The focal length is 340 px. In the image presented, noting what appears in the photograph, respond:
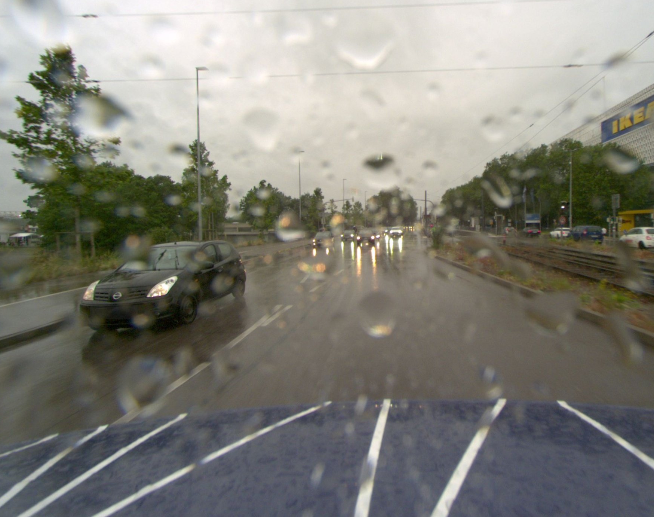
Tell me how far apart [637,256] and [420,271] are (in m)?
13.7

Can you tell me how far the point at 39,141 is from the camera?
13.9 meters

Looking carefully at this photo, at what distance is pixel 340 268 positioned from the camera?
48.0 ft

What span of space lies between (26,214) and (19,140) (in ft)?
245

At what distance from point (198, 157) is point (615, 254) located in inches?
1049

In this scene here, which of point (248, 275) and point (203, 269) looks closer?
point (203, 269)

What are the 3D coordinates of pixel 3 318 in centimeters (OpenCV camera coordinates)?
(-629, 113, 826)

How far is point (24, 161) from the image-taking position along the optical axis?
14.7m

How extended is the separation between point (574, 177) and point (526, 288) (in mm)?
62061

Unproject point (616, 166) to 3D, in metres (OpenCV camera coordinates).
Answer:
(49.22, -15.32, 48.85)

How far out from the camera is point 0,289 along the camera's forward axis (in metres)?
11.3

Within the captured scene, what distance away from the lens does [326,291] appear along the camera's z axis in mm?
9441

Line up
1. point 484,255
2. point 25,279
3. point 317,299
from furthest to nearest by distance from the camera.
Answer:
1. point 484,255
2. point 25,279
3. point 317,299

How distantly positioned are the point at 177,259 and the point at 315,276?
5173mm

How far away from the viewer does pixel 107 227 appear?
53006 mm

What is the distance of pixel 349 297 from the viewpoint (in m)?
8.36

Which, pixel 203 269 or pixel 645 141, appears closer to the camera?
pixel 203 269

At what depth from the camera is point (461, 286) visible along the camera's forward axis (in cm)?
888

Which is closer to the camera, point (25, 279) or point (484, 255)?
point (25, 279)

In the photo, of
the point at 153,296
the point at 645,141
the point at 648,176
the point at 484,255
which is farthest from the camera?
the point at 645,141

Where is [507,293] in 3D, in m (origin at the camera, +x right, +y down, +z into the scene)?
(4.27, 0.84, 7.48)

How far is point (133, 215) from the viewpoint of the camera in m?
54.0

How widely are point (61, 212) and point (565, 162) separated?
79.8 m
